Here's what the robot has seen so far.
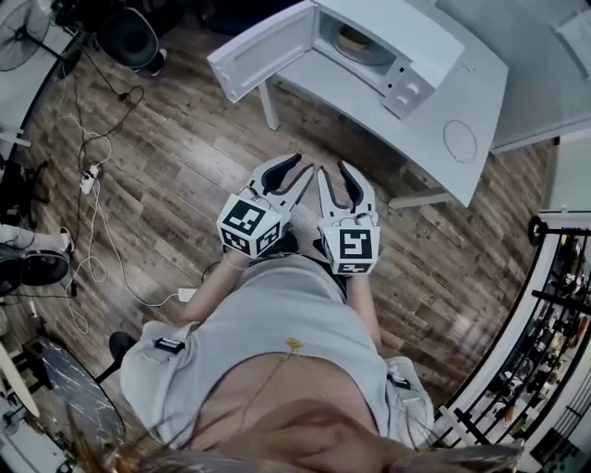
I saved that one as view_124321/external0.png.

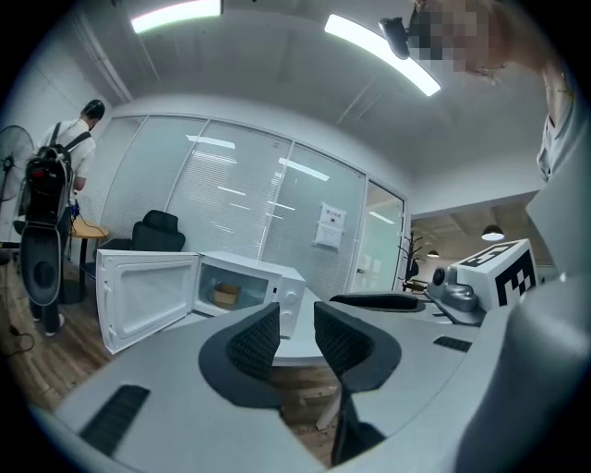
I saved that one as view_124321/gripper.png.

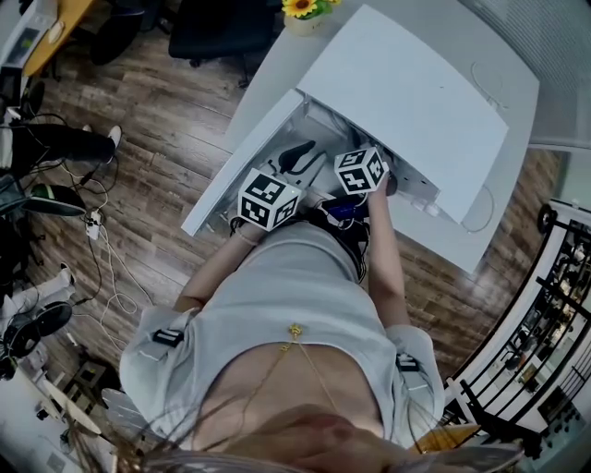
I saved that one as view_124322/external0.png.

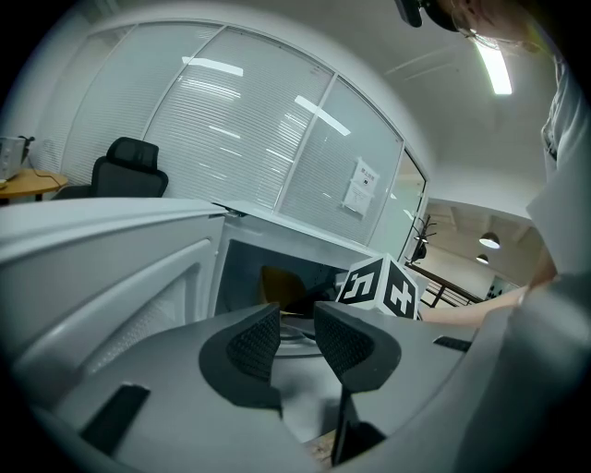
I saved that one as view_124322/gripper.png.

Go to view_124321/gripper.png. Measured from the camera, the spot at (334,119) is 1.6 metres away.
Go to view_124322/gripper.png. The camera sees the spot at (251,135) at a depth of 0.8 metres.
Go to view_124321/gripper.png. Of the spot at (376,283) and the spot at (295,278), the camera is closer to the spot at (295,278).
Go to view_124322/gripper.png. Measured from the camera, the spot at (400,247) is 1.8 metres away.
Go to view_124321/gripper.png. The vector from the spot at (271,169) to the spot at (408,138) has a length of 2.7 metres.
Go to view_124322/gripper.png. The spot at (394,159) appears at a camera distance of 1.2 metres.
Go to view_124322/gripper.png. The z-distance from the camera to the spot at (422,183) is 1.6 metres.
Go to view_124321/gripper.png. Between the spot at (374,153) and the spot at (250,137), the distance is 1.8 metres.
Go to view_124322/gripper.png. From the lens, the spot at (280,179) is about 0.9 metres away.
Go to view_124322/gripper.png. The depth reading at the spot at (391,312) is 0.1 metres.
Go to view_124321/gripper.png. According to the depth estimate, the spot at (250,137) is 1.3 metres from the camera.
